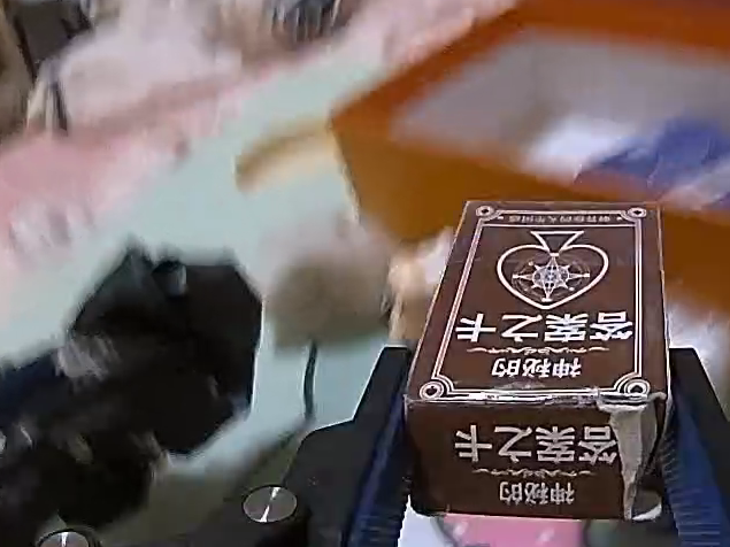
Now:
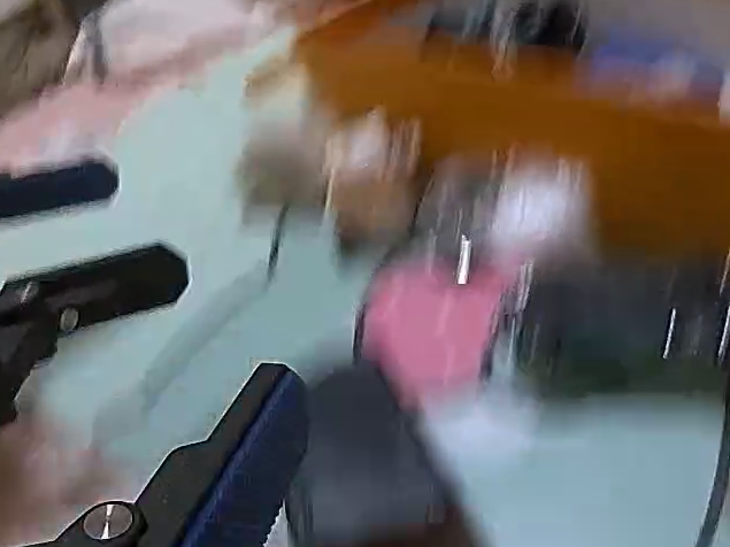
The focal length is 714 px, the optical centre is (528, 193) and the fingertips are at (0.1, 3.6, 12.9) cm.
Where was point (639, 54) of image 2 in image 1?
[694, 148]
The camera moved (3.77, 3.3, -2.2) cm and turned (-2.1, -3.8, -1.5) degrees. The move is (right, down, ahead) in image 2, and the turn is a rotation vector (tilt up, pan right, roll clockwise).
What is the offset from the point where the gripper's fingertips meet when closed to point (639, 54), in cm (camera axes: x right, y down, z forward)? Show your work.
Match in image 1: (694, 148)
Lens distortion: small
With the camera's turn undone = (694, 148) rotated by (2.1, 3.8, 1.5) degrees = (747, 126)
Parallax in x = 747 - 639 = 108 px
Pixels from centre = 747 - 528 = 219 px
Depth = (focal length * move right - pixels from centre * move ahead) / parallax = (714 * 3.77 - 219 * (-2.2)) / 108 = (2691.78 - (-481.8)) / 108 = 3173.58 / 108 = 29.4 cm
Right of the camera: about 4.7 cm
Down from the camera: about -5.8 cm
Offset = (right, down, depth) - fingertips = (4.7, -5.8, 29.4) - (0.1, 3.6, 12.9) = (4.6, -9.4, 16.5) cm
Between the fingers? no
